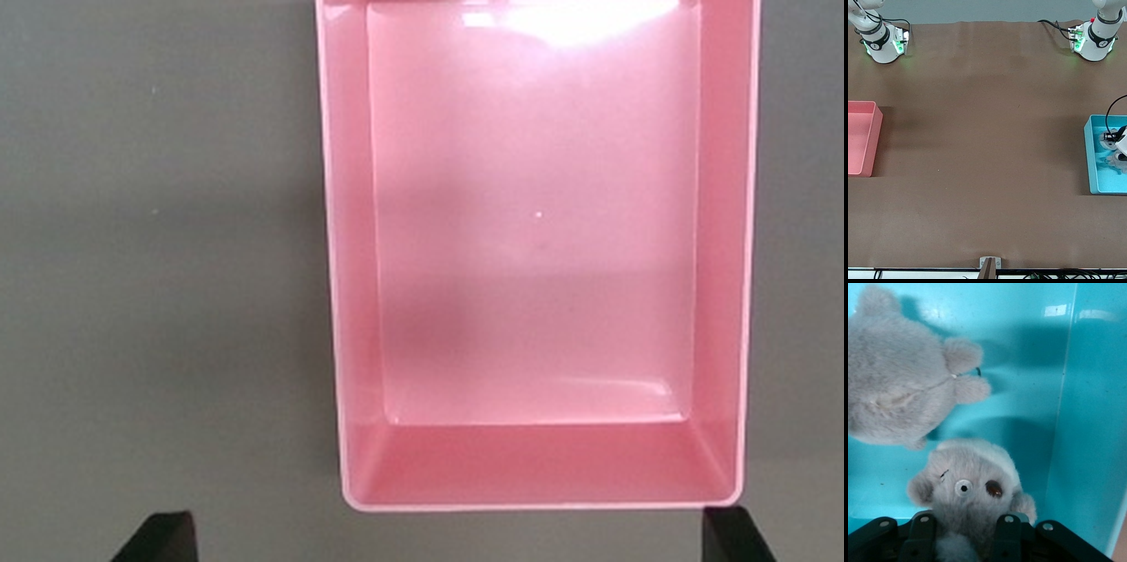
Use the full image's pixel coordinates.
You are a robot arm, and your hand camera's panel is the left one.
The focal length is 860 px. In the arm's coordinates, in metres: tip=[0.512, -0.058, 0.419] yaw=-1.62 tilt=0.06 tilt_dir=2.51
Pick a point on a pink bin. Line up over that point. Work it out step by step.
Pink bin: pixel (337, 233)
Where the gripper would land: (505, 195)
Error right in the image: about -0.095 m
Error up in the image: about -0.008 m
Image right, in the arm's axes = (cos(yaw), sin(yaw)) = (cos(-1.62), sin(-1.62)) = (-0.049, -0.999)
Image up, in the arm's axes = (-sin(yaw), cos(yaw)) = (0.999, -0.049)
Move = error right * image right + error up * image up = -0.095 * (-0.049, -0.999) + (-0.008) * (0.999, -0.049) = (-0.003, 0.095) m
Target = tip + move = (0.512, -0.058) + (-0.003, 0.095) = (0.509, 0.037) m
Distance to move = sqrt((-0.003)^2 + 0.095^2) = 0.095 m
Already lined up (within 0.02 m)? 0.095 >= 0.02, so no
